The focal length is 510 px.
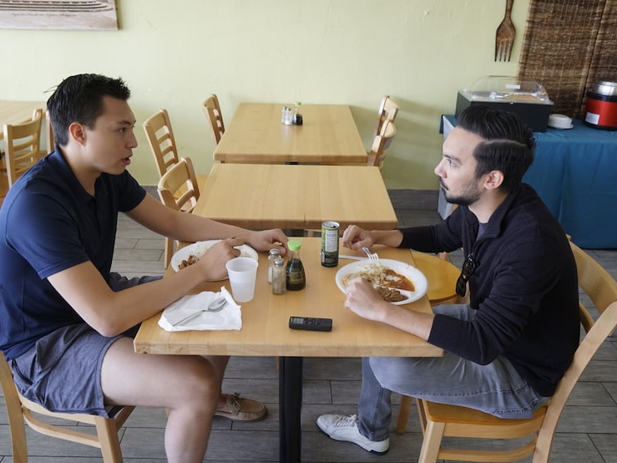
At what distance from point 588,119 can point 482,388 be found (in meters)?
2.80

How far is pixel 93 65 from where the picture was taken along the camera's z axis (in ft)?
11.7

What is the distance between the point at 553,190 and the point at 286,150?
5.76 ft

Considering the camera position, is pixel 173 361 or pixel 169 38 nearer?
pixel 173 361

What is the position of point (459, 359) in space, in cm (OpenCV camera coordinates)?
(40, 34, 137)

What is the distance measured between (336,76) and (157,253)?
5.74 ft

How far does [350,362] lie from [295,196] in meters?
0.80

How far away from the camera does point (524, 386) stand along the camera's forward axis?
53.1 inches

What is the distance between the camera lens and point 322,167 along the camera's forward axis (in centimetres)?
232

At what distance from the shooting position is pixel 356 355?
1144mm

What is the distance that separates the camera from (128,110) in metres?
1.41

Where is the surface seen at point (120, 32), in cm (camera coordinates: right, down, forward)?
(-129, -136, 349)

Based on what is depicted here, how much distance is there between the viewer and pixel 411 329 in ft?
3.85

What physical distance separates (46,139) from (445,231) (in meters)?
3.15

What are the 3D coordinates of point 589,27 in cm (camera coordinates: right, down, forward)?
(188, -136, 343)

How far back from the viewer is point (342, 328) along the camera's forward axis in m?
1.18

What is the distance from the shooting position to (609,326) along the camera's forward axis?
117 cm

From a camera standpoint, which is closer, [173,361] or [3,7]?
[173,361]

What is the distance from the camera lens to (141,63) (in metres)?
3.57

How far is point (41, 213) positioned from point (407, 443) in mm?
1443

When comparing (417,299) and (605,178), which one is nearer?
(417,299)
